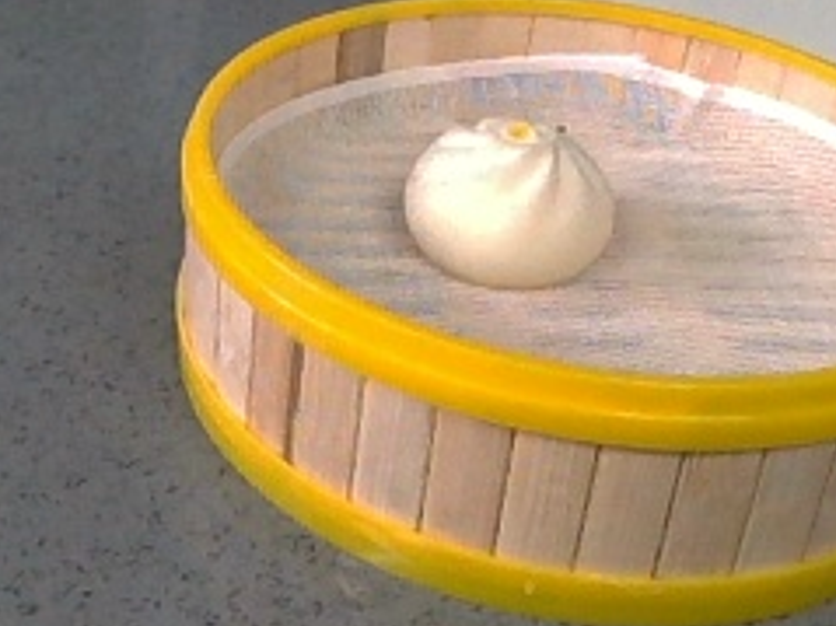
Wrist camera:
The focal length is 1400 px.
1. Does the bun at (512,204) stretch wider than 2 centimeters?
yes
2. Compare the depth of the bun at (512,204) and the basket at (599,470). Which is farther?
bun
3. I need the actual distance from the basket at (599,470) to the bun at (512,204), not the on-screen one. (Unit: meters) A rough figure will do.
0.10
